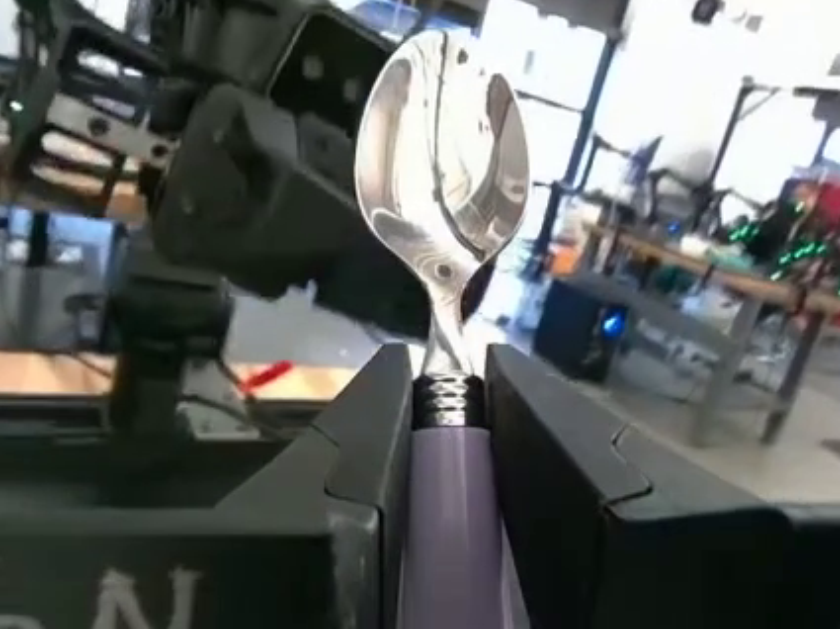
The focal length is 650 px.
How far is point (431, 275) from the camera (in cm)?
10.6
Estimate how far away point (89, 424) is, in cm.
47.7
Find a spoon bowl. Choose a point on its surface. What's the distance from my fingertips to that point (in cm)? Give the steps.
Where the fingertips would meet: at (461, 376), depth: about 10.9 cm
Spoon bowl: at (443, 131), depth: about 10.9 cm
Ahead = object depth - fingertip depth = 10.9 - 10.9 = 0.0 cm
Right of the fingertips: about -0.3 cm
Down from the fingertips: about -4.1 cm
Distance = sqrt(ahead^2 + right^2 + down^2) = sqrt(0.0^2 + (-0.3)^2 + (-4.1)^2) = 4.1 cm
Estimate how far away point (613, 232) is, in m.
3.815
